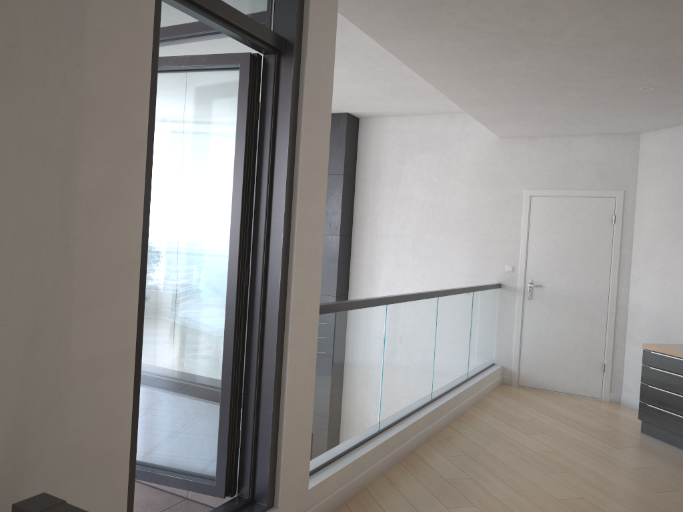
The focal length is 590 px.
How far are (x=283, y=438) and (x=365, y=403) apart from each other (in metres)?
1.06

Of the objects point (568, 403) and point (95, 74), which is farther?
point (568, 403)

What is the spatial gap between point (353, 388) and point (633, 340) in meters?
3.63

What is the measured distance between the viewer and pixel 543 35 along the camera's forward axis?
135 inches

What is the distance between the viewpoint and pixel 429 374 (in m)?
4.68

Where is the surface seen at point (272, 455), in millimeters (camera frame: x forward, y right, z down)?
(2674, -312, 903)

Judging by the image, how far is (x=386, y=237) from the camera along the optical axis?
23.5ft

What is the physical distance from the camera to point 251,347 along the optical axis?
2698mm

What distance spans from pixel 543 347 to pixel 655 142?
7.61ft

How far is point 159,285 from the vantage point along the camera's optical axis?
2.83 metres

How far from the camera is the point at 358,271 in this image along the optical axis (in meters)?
7.33

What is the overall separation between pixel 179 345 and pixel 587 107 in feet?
12.9

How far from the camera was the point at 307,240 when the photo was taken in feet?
9.06

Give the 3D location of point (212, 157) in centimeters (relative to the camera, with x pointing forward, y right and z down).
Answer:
(273, -60, -45)

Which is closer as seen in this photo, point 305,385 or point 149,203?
point 149,203

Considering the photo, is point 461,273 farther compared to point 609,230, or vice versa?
point 461,273

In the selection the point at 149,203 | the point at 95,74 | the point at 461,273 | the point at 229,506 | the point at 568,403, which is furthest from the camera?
the point at 461,273

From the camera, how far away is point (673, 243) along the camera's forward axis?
541 centimetres

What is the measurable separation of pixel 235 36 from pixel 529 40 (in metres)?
1.92

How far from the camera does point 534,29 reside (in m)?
3.34

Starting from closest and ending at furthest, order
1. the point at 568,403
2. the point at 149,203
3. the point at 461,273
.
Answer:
the point at 149,203 < the point at 568,403 < the point at 461,273

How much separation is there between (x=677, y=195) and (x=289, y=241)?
4302 mm

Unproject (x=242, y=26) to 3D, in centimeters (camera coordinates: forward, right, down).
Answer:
(239, -40, -93)
